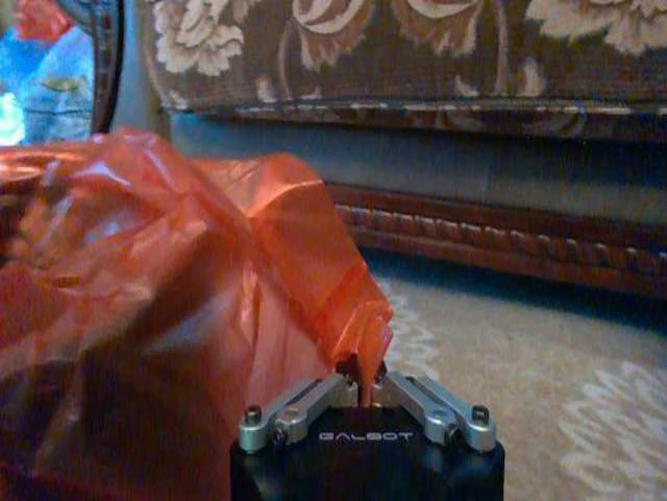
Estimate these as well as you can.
Tell me the distance from the camera to pixel (x=597, y=411). Give it in millimeters. -> 451 millimeters.
Depth estimate for pixel (x=591, y=213), please. Give it in millimeters. -> 529 millimeters.
How distant is pixel (x=394, y=255) from pixel (x=591, y=213) (millimeters)? -> 383 millimeters.
In the actual world, pixel (x=549, y=222) is how far from pixel (x=597, y=411) (millimeters)? -> 218 millimeters.
Along the viewing direction, how far away is pixel (x=449, y=190) (millimeters)? -> 592 millimeters.
